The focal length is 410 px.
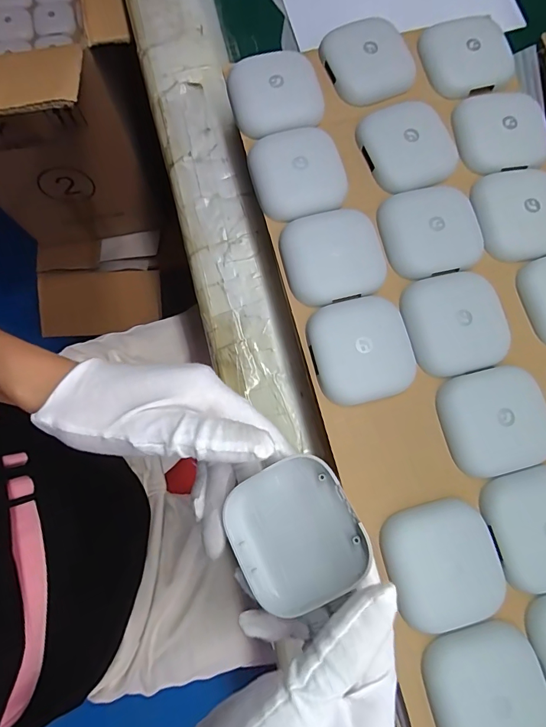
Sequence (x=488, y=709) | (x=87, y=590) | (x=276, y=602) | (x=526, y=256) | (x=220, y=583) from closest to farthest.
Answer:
(x=276, y=602)
(x=488, y=709)
(x=526, y=256)
(x=87, y=590)
(x=220, y=583)

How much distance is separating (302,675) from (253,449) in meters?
0.093

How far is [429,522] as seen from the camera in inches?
9.60

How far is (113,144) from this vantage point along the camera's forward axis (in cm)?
55.4

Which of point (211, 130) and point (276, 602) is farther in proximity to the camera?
point (211, 130)

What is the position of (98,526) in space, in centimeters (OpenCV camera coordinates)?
(-17.3, 16.3, 40.4)

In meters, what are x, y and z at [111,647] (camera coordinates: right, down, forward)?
(-0.152, 0.268, 0.383)

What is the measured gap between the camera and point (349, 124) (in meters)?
0.304

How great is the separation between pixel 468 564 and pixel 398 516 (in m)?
0.047

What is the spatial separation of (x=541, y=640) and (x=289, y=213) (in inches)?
11.84

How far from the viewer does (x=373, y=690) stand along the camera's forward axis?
6.90 inches

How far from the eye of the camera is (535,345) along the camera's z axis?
27.5 centimetres

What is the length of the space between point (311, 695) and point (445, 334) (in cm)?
20.4

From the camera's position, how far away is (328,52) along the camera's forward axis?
1.003 feet

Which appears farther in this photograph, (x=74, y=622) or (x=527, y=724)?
(x=74, y=622)

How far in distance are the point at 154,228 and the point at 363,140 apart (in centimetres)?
56.3

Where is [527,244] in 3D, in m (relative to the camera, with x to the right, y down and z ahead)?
(0.176, -0.082, 0.280)

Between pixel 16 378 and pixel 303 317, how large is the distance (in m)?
0.172

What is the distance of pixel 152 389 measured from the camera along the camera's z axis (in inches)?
8.08

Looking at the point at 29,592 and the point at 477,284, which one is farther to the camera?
the point at 29,592

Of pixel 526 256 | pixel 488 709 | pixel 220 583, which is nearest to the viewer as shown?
pixel 488 709

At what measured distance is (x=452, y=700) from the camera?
0.224 meters

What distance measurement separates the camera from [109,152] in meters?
0.565
